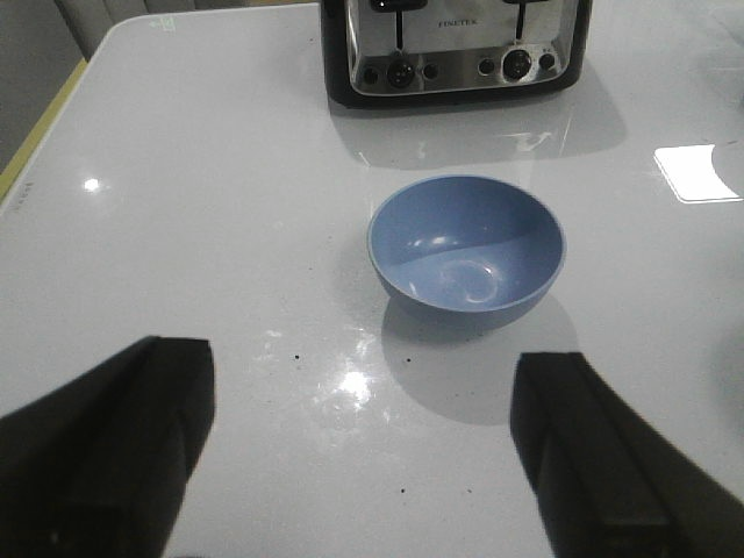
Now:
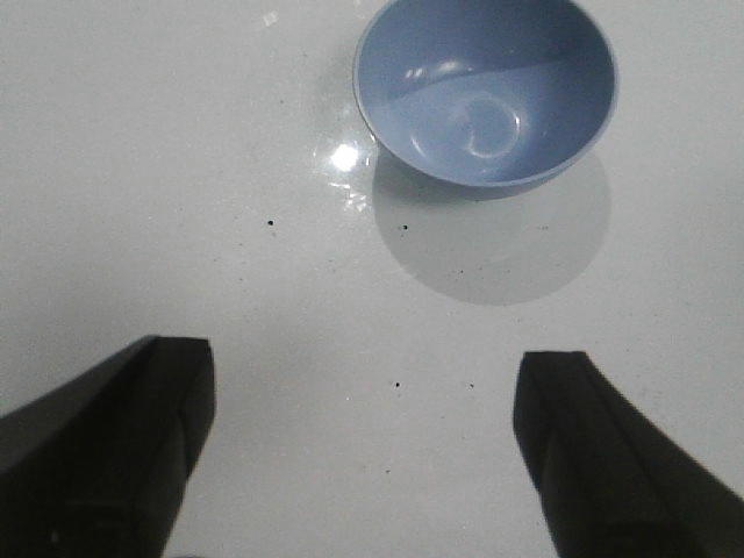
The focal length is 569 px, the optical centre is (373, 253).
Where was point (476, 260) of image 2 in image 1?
[468, 385]
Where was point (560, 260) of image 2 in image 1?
hidden
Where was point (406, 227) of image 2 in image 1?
[409, 360]
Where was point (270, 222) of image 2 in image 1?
[296, 356]
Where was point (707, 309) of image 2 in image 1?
[669, 424]
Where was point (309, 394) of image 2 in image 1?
[324, 500]
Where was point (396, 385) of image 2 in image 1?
[402, 491]
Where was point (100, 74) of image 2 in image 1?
[169, 252]
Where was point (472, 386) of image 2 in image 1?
[470, 492]
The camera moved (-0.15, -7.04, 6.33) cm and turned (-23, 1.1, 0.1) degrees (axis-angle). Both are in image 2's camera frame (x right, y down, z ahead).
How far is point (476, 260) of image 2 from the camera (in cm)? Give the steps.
Same point in image 1: (468, 385)
Lens distortion: small
Corrected for the turn = (468, 385) rotated by (23, -1.1, -0.1) degrees = (456, 153)
Parallax in y = 153 - 260 = -107 px
Pixels from centre = 153 - 253 = -100 px
Depth = (focal length × move down - pixels from centre × move ahead) / parallax = (569 × (-7.04) - (-100) × 6.33) / (-107) = (-4005.76 - (-633)) / (-107) = -3372.76 / (-107) = 31.5 cm
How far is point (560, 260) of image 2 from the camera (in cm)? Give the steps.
Same point in image 1: hidden, so can't triangulate
Depth ≈ 31.1 cm
